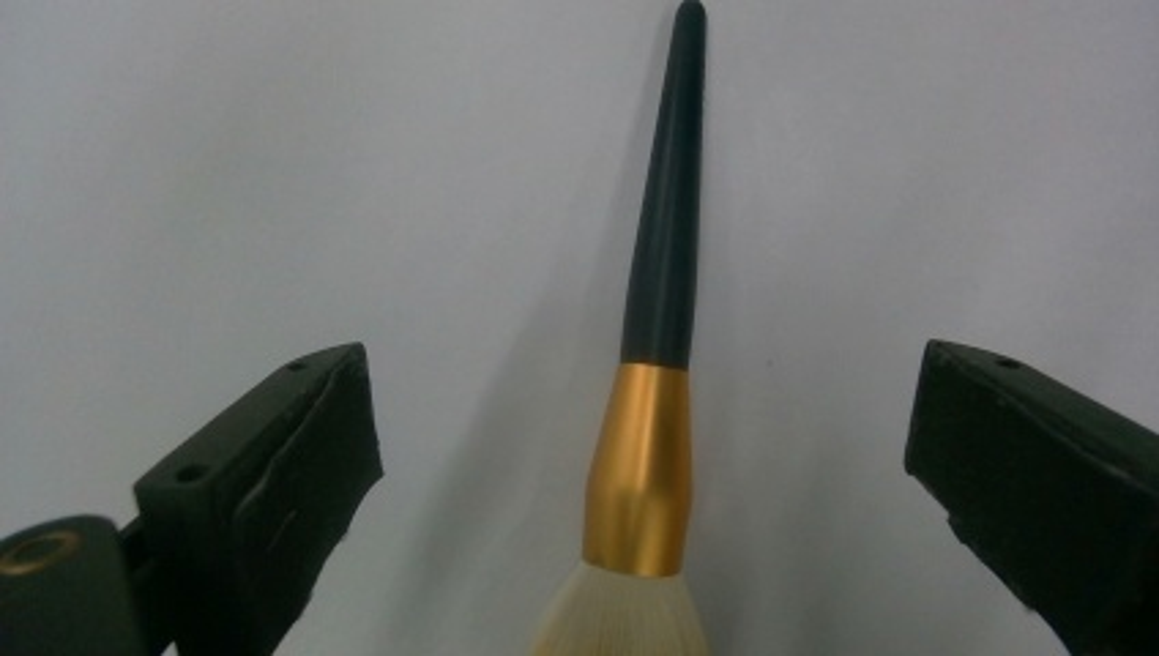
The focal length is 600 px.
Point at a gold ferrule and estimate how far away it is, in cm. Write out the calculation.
Location: (638, 509)
Opposite edges: (626, 573), (659, 368)
Apparent size = sqrt((659 - 626)^2 + (573 - 368)^2) = 208 px
Real size ≈ 4.5 cm
Depth = focal length * real size / apparent size = 600 * 4.5 / 208 = 13.0 cm
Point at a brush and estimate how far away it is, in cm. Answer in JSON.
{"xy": [621, 613], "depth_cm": 14.1}
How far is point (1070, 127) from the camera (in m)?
0.163
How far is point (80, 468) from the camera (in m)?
0.154
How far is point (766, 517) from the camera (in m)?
0.155
